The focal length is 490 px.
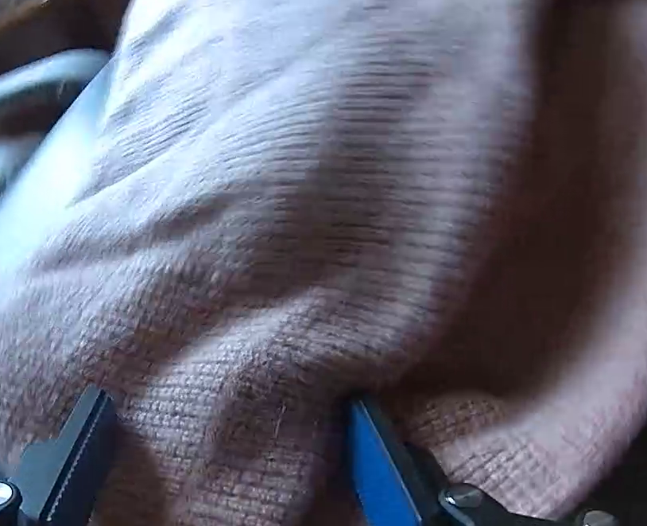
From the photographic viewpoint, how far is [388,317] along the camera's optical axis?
10.1 cm

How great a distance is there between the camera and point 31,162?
329 mm

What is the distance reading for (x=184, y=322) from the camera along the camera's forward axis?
0.335ft

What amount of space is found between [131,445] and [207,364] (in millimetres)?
25

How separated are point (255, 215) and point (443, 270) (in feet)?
0.139

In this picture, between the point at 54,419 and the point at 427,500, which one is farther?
the point at 54,419

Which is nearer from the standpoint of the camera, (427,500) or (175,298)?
(427,500)

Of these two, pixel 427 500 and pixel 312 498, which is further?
pixel 312 498

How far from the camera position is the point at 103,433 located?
0.291 ft

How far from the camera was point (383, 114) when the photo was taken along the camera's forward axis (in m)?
0.113

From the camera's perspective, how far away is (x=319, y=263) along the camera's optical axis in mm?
106

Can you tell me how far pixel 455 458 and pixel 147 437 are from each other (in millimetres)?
66

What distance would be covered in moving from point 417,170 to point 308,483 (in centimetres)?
7.1

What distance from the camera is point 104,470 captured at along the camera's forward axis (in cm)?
8.7

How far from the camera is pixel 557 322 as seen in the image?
11.6 cm

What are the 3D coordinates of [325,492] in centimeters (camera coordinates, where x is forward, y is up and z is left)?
(9.6, -4.8, -0.2)

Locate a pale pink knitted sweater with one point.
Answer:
[354, 111]

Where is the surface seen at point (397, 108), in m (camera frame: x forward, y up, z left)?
(0.114, 0.037, -0.019)
